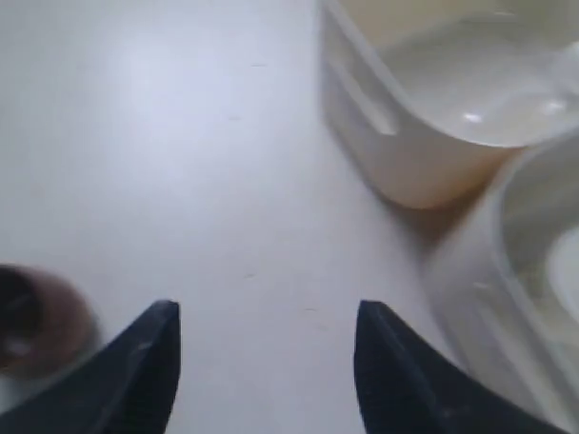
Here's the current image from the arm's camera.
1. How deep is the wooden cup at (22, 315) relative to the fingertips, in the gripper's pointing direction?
Approximately 0.193 meters.
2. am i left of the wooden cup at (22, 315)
No.
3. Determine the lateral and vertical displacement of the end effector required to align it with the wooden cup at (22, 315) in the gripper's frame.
Left: 0.177 meters, down: 0.119 meters.
